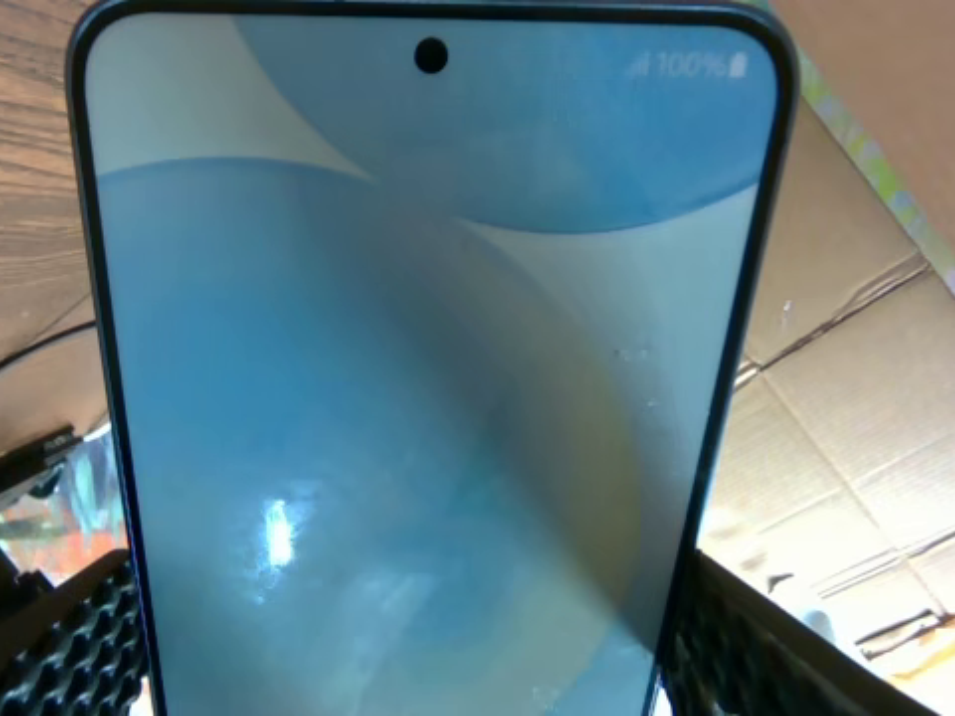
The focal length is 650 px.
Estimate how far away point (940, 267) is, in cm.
75.1
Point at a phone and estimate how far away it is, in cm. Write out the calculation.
Position in the image: (428, 197)
Opposite edges: (104, 358), (737, 358)
Apparent size = 737 - 104 = 633 px
Physical size ≈ 7.7 cm
Depth = focal length · physical size / apparent size = 650 · 7.7 / 633 = 7.9 cm
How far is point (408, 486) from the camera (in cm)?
8.6
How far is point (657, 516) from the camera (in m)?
0.085
